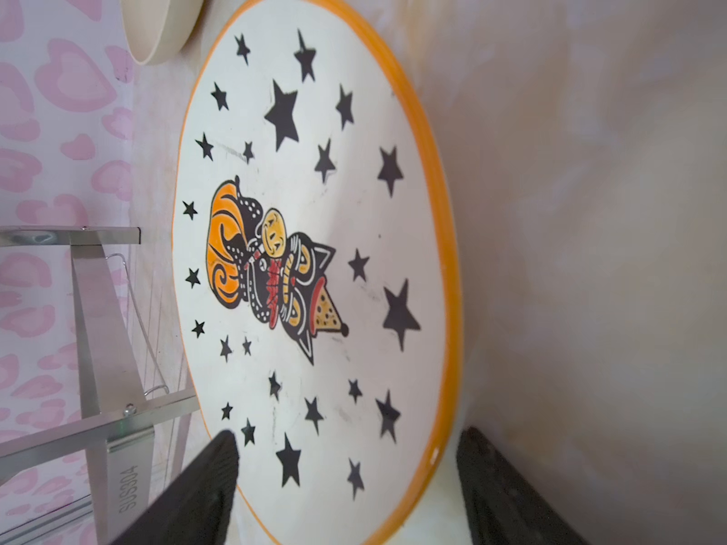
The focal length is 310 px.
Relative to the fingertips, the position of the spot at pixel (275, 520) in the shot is lower.
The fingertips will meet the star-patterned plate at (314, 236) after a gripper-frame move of 1 centimeter to the left, 4 centimeters up and 6 centimeters forward.
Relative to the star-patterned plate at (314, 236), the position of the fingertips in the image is lower.
